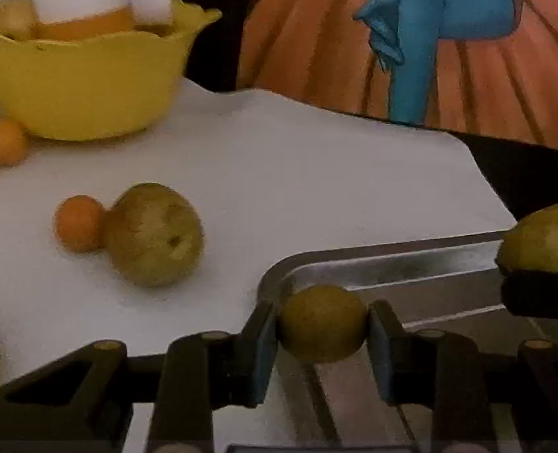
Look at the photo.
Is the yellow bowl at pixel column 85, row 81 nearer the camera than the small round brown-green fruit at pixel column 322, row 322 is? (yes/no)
No.
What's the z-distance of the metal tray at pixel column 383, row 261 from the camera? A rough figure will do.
28 cm.
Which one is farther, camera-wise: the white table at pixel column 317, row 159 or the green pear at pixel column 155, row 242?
The white table.
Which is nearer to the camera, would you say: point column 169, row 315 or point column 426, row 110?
Point column 169, row 315.
